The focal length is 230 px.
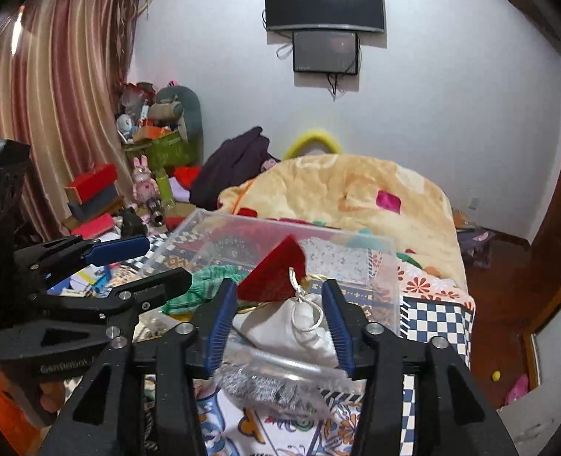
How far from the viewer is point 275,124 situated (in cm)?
148.8

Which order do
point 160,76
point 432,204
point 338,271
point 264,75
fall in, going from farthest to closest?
1. point 160,76
2. point 264,75
3. point 432,204
4. point 338,271

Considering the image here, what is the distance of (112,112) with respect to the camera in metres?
1.321

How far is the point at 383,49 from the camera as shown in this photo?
956 mm

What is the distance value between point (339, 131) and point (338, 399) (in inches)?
58.85

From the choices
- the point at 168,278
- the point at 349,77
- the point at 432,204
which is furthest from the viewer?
the point at 349,77

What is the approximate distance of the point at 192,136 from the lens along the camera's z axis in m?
1.539

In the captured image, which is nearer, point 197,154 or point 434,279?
point 434,279

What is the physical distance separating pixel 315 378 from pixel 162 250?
20.8cm

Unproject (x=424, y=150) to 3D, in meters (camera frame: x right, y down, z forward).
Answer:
(0.964, -0.521, 1.239)

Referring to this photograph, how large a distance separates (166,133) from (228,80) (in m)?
0.594

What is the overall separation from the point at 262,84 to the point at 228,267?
1481 millimetres

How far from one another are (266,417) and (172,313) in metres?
0.138

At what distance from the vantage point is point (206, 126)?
1627 millimetres

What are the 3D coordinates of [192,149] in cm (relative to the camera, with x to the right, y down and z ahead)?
(-70.5, -63.2, 166.0)

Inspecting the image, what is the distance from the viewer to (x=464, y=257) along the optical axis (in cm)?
108.6

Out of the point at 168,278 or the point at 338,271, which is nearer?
the point at 168,278

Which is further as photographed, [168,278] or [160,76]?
[160,76]

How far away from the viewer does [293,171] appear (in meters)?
0.806

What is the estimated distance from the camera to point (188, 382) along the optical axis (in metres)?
0.051

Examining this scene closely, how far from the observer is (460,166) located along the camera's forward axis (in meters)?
1.185

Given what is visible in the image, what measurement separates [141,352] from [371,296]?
10.26 inches

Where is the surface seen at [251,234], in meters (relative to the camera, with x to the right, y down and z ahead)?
(-0.037, 0.008, 0.292)
